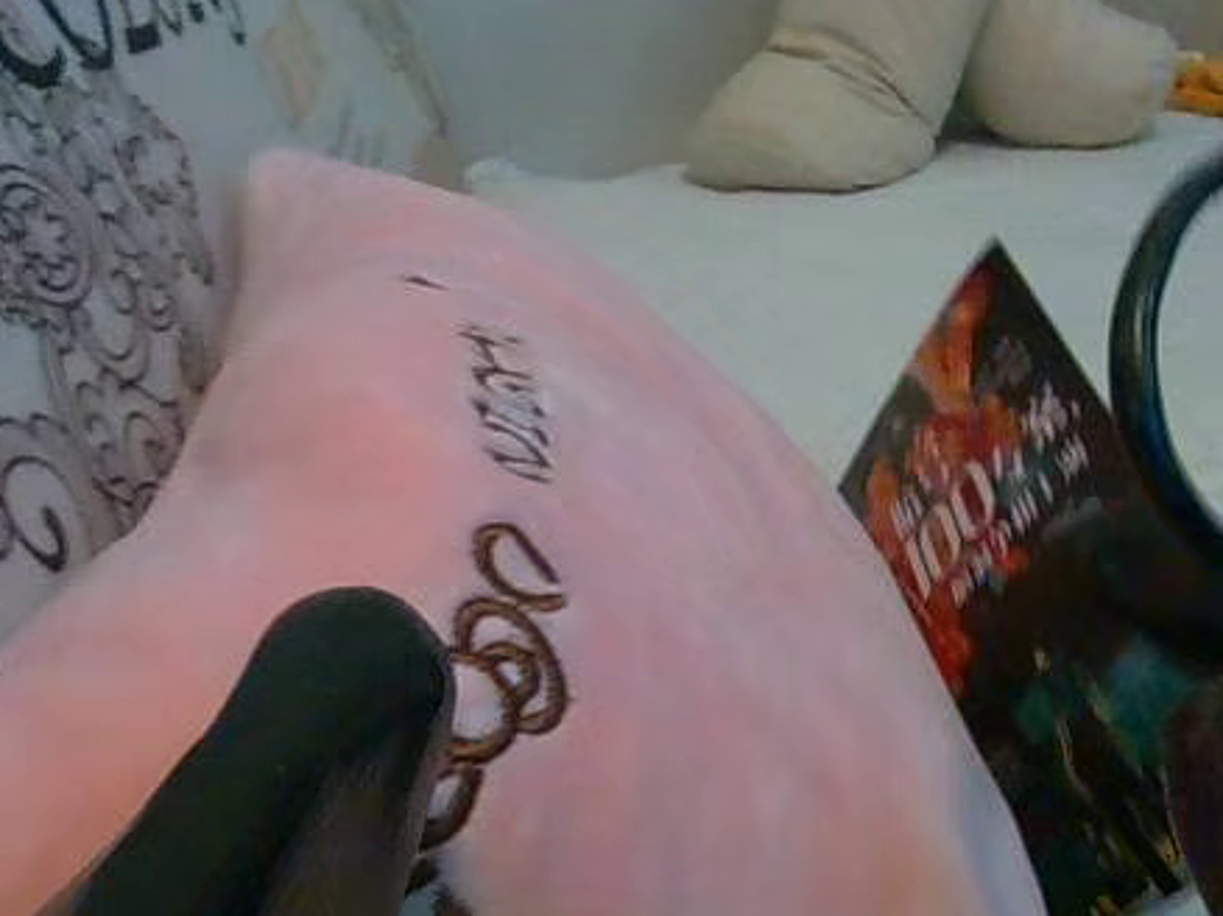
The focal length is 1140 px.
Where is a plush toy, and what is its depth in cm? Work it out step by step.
Location: (892, 23)
Edge pixels: (749, 64), (1174, 64)
Size in the image = 1174 - 749 = 425 px
True size ≈ 41.4 cm
Depth = focal length × true size / size in the image = 1140 × 41.4 / 425 = 111.0 cm
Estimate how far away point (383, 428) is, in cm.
17.3
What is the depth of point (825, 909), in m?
0.163
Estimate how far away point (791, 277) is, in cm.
85.5
